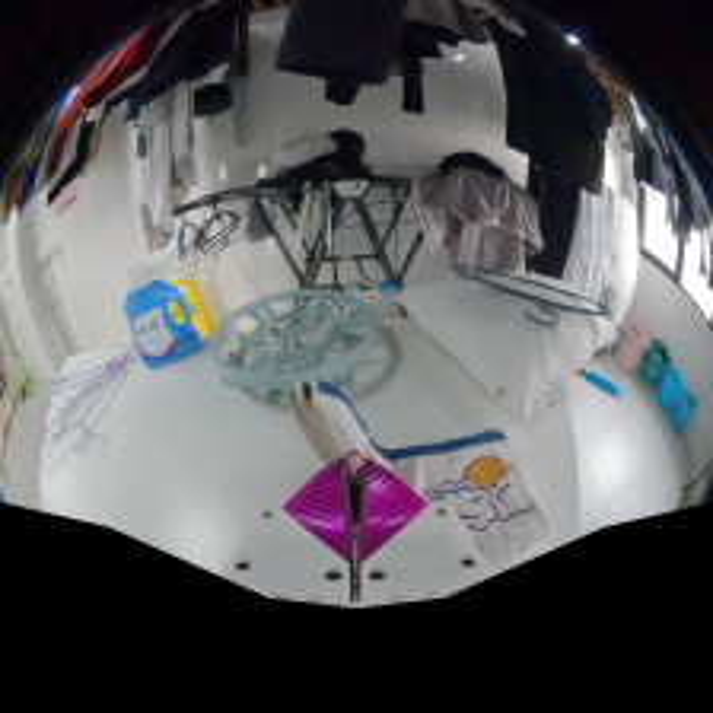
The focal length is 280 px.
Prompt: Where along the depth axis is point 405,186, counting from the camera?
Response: Depth: 0.918 m.

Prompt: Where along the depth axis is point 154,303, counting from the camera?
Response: Depth: 0.449 m.

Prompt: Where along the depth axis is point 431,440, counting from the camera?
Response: Depth: 0.371 m.

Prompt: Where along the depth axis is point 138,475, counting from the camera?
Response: Depth: 0.294 m.

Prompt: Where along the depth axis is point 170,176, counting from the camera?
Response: Depth: 0.640 m.

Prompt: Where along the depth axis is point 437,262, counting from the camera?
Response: Depth: 1.560 m.

